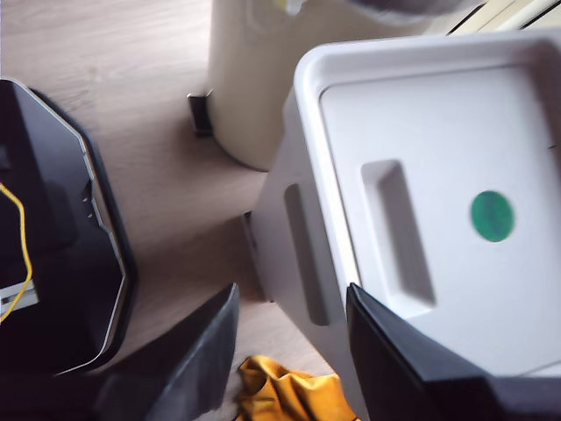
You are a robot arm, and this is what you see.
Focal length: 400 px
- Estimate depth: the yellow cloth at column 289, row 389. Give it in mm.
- 878 millimetres.
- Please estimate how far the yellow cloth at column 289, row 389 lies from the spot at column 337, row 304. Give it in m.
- 0.723 metres.
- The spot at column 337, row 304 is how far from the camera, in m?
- 0.238 metres.
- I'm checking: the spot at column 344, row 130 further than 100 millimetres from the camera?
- Yes.
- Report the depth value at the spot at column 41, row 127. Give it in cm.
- 74.1 centimetres.
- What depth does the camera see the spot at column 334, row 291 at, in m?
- 0.240 metres.
